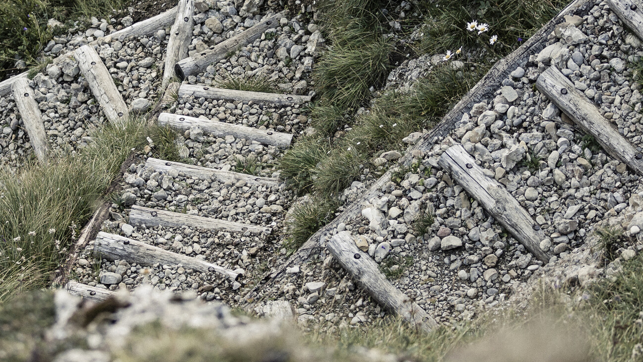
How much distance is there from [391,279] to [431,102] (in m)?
1.57

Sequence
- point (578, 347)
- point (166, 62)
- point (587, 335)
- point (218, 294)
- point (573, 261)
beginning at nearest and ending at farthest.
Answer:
point (578, 347), point (587, 335), point (573, 261), point (218, 294), point (166, 62)

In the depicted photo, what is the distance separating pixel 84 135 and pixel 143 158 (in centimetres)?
85

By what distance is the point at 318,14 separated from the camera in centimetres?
705

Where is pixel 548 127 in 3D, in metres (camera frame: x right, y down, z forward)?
(1.51, -0.36, 5.15)

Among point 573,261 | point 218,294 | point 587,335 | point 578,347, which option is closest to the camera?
point 578,347

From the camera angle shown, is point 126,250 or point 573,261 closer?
point 573,261

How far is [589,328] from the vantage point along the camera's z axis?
402 centimetres

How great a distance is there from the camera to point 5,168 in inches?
254

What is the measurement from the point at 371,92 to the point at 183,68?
189 centimetres

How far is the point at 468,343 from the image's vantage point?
4.01m

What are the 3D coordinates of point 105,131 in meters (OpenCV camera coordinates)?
(-2.00, -0.45, 6.58)

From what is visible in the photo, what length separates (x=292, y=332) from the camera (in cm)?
304

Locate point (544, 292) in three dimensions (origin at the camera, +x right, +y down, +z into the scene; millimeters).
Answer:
(1277, 638, 4481)

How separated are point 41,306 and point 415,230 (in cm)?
274

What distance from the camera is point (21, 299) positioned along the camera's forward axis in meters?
3.12

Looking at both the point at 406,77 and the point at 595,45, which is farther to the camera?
the point at 406,77

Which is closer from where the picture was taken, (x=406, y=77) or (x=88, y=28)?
(x=406, y=77)

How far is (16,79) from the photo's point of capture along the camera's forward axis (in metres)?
7.04

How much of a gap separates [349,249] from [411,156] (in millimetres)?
838

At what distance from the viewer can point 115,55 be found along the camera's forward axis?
7.24 meters

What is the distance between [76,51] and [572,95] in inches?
184

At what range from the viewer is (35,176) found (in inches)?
238
